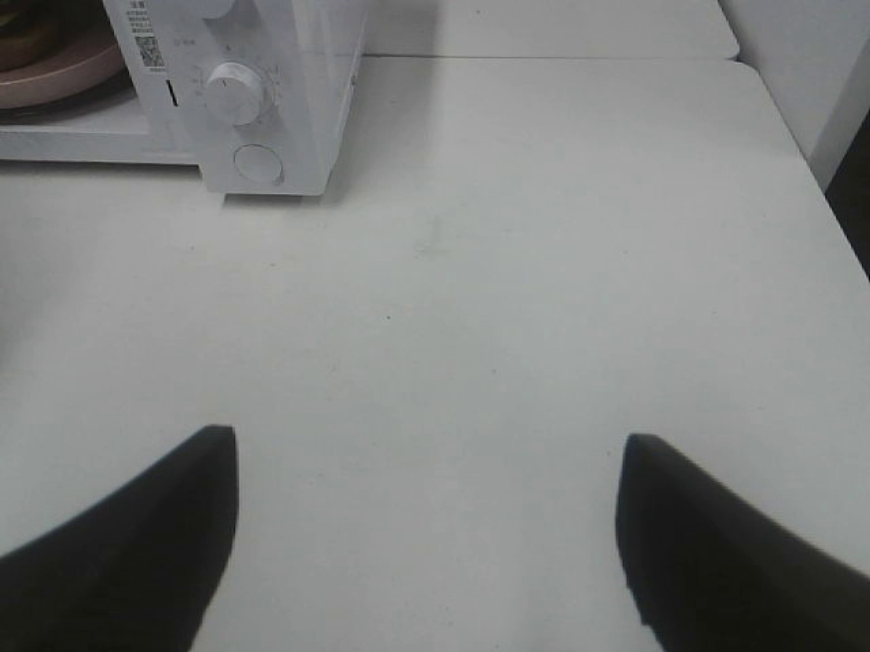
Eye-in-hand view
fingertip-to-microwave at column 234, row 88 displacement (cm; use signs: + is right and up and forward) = (-12.3, 4.3, 36.7)
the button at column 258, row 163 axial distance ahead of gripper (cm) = 41.4
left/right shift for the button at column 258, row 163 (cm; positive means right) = -12.3
